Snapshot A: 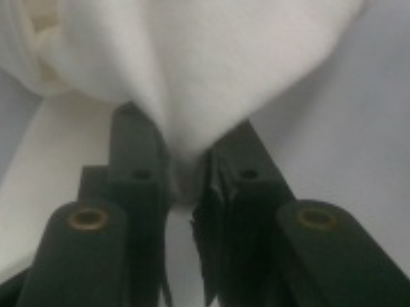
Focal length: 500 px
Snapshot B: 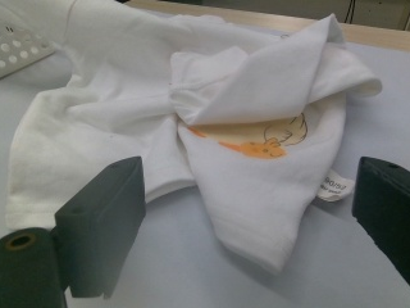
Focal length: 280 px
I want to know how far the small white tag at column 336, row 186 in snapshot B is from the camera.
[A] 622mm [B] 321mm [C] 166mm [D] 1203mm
[C]
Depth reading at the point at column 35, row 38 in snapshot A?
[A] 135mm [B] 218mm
[A]
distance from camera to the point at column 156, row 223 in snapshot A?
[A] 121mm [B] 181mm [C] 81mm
[C]
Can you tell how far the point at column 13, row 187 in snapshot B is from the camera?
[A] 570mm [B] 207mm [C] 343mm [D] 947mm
[B]
